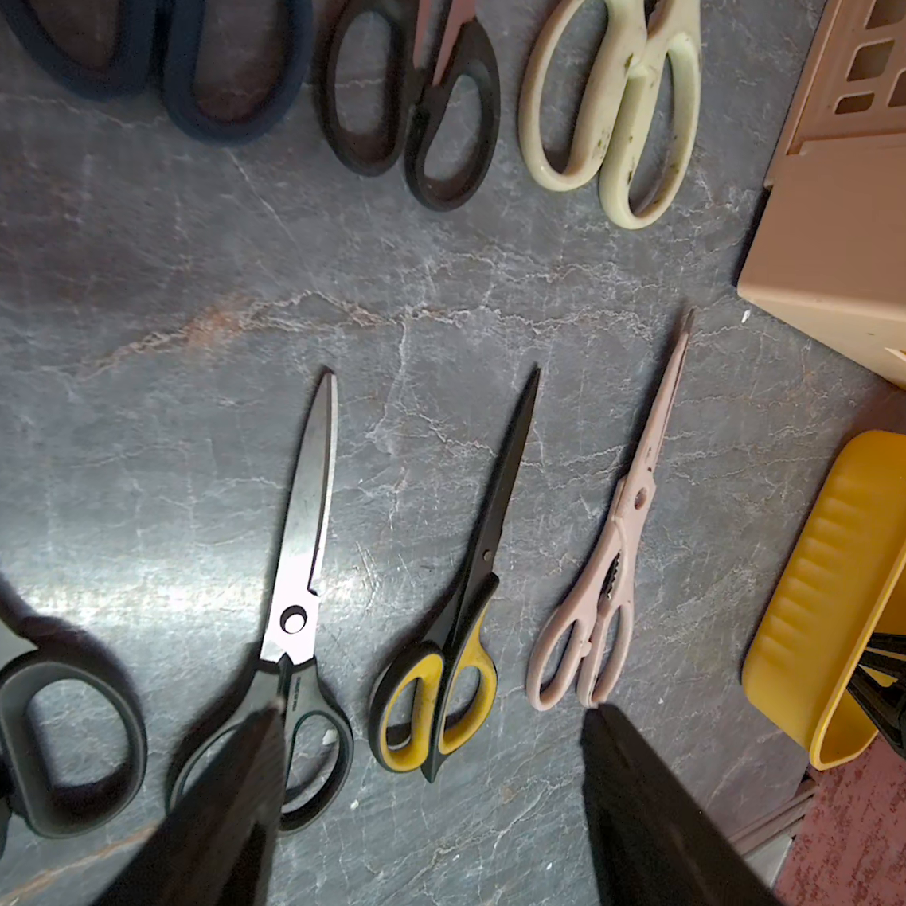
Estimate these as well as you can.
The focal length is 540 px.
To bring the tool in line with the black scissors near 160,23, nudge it left.
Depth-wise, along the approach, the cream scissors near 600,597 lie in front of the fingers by 160 mm.
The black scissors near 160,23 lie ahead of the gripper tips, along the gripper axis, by 86 mm.
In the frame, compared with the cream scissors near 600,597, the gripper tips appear lower.
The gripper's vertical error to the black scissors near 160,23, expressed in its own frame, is 110 mm up.
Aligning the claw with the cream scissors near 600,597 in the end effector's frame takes 92 mm right and 120 mm down.
